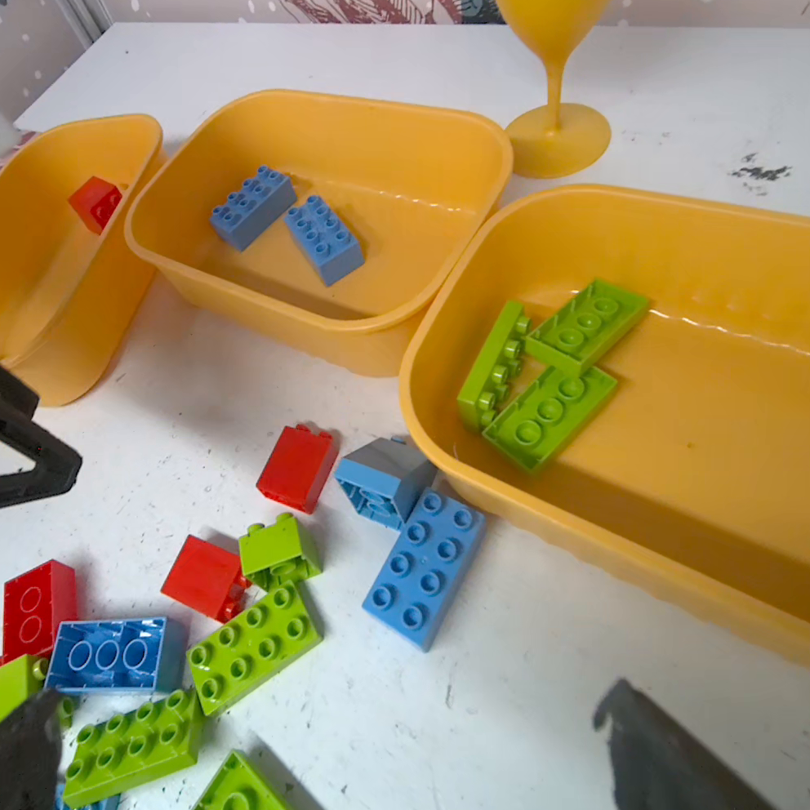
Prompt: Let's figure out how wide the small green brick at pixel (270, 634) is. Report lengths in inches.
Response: 1.3in.

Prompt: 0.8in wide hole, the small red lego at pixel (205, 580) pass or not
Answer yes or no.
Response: No.

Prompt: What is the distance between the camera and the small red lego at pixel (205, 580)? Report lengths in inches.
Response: 11.4in.

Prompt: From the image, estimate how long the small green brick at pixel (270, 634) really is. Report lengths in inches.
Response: 2.4in.

